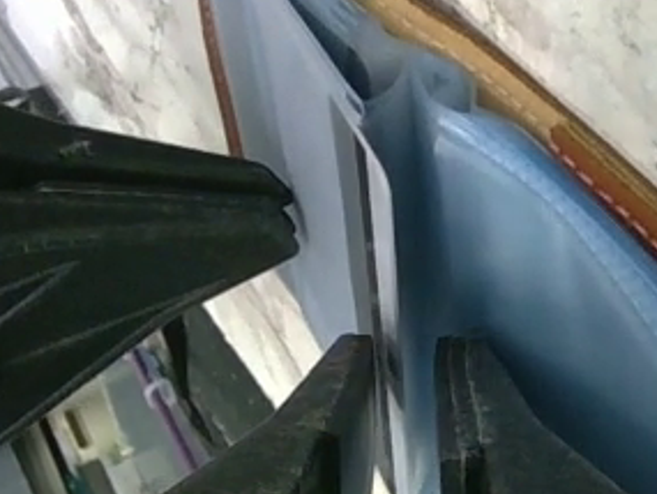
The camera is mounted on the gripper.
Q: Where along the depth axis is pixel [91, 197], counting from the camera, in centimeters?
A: 17.1
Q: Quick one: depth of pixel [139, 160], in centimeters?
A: 17.6
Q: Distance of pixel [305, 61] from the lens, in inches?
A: 5.9
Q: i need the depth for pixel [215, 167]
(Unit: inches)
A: 7.0
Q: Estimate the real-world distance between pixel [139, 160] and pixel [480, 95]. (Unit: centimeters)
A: 7.3
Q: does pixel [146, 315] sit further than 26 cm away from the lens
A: no
